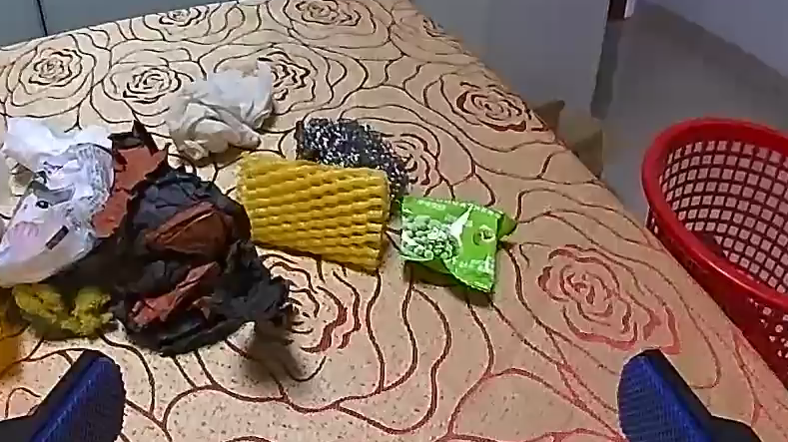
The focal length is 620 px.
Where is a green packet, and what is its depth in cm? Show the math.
Pixel: (458, 239)
Opposite edges: (400, 219), (495, 253)
Apparent size = √((495 - 400)² + (253 - 219)²) = 101 px
Physical size ≈ 4.9 cm
Depth = focal length · physical size / apparent size = 620 · 4.9 / 101 = 30.1 cm
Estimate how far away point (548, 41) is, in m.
1.159
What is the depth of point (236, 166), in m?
0.377
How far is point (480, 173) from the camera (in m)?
0.366
